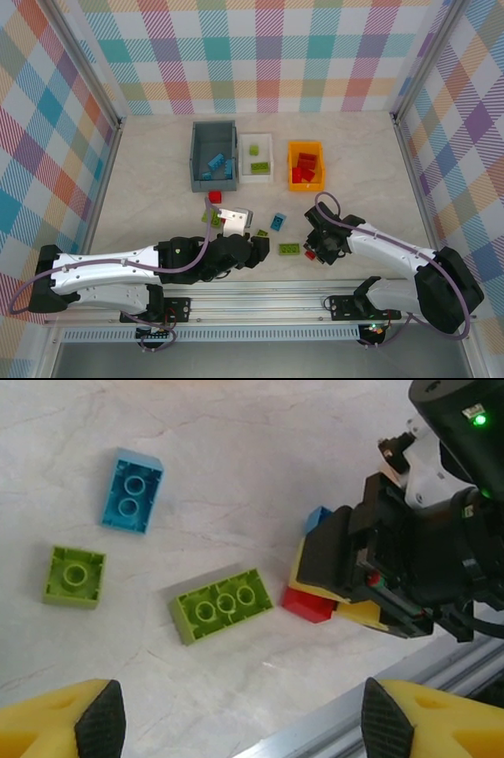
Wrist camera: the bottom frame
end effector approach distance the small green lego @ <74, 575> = 170 mm
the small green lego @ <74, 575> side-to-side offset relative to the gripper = Left: 101 mm
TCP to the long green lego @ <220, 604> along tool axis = 193 mm
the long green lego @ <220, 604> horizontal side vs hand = Left
